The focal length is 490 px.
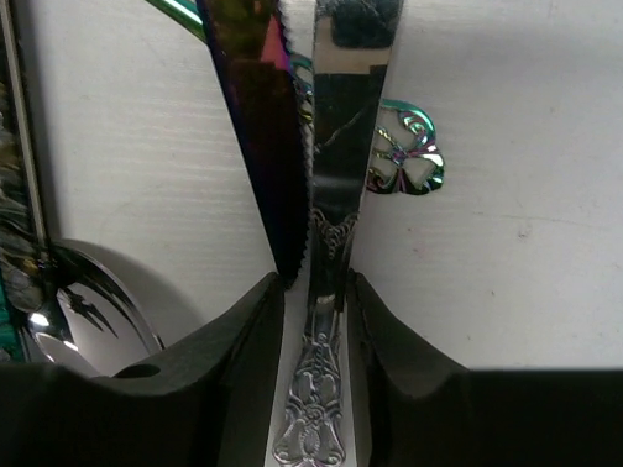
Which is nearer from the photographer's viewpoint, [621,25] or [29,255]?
[621,25]

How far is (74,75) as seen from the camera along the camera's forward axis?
0.130 metres

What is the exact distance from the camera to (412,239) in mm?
144

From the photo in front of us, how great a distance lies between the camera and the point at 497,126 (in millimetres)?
129

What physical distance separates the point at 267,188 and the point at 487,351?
0.091 meters

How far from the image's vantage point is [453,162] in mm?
134

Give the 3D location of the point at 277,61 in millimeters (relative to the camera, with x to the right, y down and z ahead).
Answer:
(-8, -42, 118)

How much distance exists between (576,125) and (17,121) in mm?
146

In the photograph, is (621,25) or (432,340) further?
(432,340)

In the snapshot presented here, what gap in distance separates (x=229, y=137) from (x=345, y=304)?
62 mm

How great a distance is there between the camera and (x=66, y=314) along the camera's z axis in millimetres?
143

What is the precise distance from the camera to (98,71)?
0.130 metres

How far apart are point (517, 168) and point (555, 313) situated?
5.1 cm

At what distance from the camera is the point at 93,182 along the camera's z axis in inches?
5.60

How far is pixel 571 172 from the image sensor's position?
0.132m

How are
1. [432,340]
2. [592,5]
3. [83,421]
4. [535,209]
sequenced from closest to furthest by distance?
[83,421], [592,5], [535,209], [432,340]

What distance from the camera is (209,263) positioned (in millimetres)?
151

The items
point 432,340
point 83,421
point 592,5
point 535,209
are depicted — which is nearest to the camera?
point 83,421

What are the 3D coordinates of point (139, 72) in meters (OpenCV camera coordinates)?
(-0.045, -0.043, 0.129)

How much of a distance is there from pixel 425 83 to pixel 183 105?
0.213 ft

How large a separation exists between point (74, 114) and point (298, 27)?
0.215ft

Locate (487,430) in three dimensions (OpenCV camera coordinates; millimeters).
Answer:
(12, 13, 31)

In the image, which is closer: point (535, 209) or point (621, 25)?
point (621, 25)
